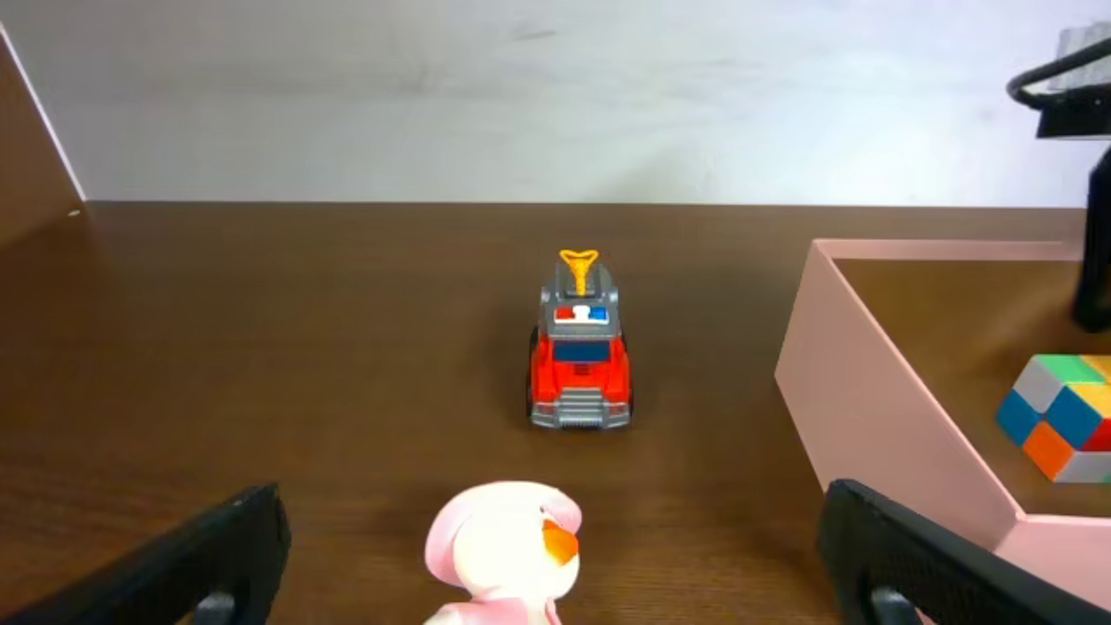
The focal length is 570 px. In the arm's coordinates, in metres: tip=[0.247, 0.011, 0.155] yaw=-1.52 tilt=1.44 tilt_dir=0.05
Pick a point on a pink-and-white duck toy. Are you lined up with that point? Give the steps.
Pink-and-white duck toy: at (506, 542)
Where the gripper would land if it went straight down: below the picture
Offset right in the picture: about -0.020 m
Offset up in the picture: about 0.079 m
Picture right, in the arm's axes = (cos(yaw), sin(yaw)) = (cos(-1.52), sin(-1.52)) = (0.051, -0.999)
Picture up, in the arm's axes = (-sin(yaw), cos(yaw)) = (0.999, 0.051)
Move = offset right * picture right + offset up * picture up = -0.020 * (0.051, -0.999) + 0.079 * (0.999, 0.051) = (0.078, 0.024) m
Goal = tip + move = (0.247, 0.011) + (0.078, 0.024) = (0.325, 0.035) m
Distance to move = sqrt(0.078^2 + 0.024^2) = 0.082 m
Lined up (within 0.02 m)? 0.082 >= 0.02, so no
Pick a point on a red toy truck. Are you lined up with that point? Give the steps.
Red toy truck: at (582, 363)
Where the gripper would land if it went straight down: below the picture
Offset right in the picture: about 0.015 m
Offset up in the picture: about 0.193 m
Picture right, in the arm's axes = (cos(yaw), sin(yaw)) = (cos(-1.52), sin(-1.52)) = (0.051, -0.999)
Picture up, in the arm's axes = (-sin(yaw), cos(yaw)) = (0.999, 0.051)
Move = offset right * picture right + offset up * picture up = 0.015 * (0.051, -0.999) + 0.193 * (0.999, 0.051) = (0.194, -0.005) m
Goal = tip + move = (0.247, 0.011) + (0.194, -0.005) = (0.441, 0.006) m
Distance to move = sqrt(0.194^2 + (-0.005)^2) = 0.194 m
Lined up (within 0.02 m)? 0.194 >= 0.02, so no
